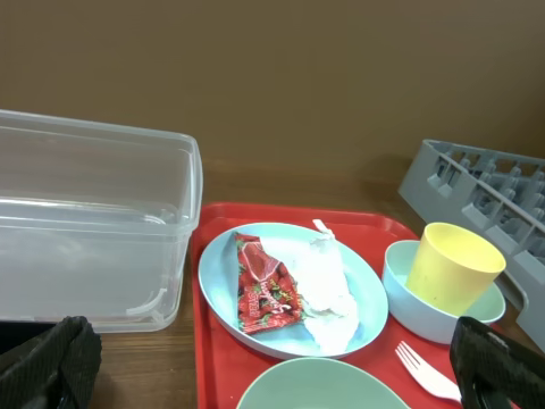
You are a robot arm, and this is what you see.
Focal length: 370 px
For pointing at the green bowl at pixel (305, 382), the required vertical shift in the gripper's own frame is down.
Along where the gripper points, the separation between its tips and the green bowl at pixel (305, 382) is 10.3cm.
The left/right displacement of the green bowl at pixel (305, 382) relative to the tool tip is 2.1cm right.
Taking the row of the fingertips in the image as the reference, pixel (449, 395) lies below it.
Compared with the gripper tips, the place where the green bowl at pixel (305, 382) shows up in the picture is lower.
